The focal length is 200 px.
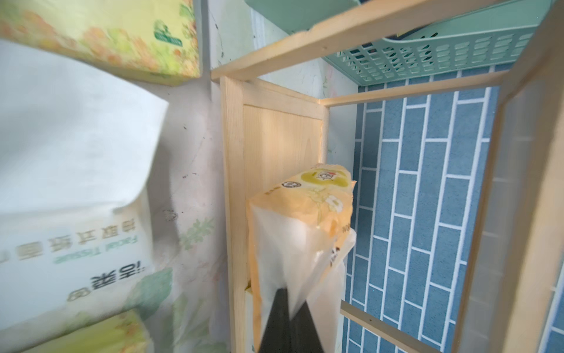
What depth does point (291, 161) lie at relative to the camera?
26.3 centimetres

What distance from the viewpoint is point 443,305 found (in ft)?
1.345

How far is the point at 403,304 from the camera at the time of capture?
1.514 feet

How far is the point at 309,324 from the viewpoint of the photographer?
0.230ft

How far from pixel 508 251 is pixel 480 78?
149 millimetres

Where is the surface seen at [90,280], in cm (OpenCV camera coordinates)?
(-9.9, 4.6, 10.0)

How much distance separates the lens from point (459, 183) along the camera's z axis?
0.367 m

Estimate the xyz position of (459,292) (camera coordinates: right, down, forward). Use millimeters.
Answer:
(344, 201, 388)

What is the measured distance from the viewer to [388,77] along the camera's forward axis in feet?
1.287

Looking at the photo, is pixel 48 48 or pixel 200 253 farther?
pixel 200 253

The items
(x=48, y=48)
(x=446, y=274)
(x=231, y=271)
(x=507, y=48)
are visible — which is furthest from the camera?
(x=446, y=274)

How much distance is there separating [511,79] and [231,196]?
250mm

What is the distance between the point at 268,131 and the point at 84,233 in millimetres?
170

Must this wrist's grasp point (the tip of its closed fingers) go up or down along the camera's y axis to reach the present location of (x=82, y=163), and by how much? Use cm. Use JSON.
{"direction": "up", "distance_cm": 5.8}

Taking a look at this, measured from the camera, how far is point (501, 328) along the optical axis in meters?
0.118

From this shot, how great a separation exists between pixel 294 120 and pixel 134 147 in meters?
0.197

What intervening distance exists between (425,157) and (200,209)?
1.382ft

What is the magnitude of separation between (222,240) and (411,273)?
1.427 ft

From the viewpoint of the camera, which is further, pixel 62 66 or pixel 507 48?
pixel 507 48

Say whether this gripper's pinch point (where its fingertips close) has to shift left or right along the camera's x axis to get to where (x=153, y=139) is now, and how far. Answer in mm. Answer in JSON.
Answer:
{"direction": "left", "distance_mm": 56}

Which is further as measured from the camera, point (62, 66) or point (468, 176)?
point (468, 176)

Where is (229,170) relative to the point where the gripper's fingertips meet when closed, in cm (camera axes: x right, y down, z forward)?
(-5.4, -6.1, 9.6)

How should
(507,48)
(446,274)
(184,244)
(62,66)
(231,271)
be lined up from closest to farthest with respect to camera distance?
1. (62,66)
2. (184,244)
3. (231,271)
4. (507,48)
5. (446,274)

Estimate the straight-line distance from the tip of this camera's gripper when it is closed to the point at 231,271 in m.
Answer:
0.132

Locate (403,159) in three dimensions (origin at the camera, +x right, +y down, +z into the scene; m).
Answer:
(0.252, -0.046, 0.422)

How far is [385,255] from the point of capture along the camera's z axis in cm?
47.4

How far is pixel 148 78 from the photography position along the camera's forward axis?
135 millimetres
